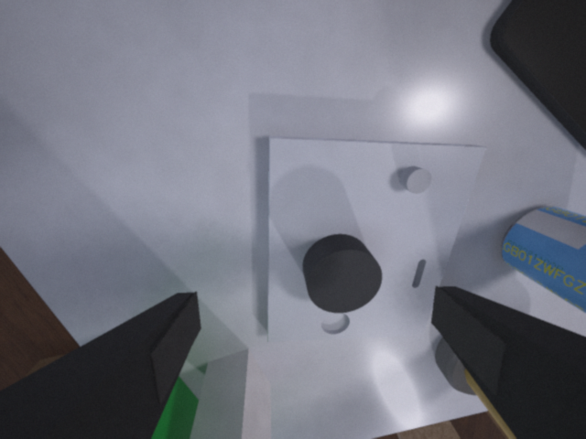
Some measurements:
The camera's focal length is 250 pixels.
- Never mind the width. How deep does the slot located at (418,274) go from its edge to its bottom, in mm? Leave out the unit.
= 8
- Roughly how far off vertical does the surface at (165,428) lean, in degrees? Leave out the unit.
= 10
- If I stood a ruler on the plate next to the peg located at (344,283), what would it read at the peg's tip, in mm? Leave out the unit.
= 21
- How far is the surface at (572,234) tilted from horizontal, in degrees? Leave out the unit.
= 90
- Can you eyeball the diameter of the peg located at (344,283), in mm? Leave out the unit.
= 47
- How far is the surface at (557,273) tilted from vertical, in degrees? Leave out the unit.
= 0
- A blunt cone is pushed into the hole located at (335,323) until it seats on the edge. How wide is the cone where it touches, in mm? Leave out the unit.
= 22
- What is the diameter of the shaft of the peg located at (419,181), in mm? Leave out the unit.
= 15
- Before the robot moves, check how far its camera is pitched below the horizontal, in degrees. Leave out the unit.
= 67
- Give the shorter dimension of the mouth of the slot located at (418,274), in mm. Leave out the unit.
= 6
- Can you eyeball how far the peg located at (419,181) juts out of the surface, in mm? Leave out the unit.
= 9
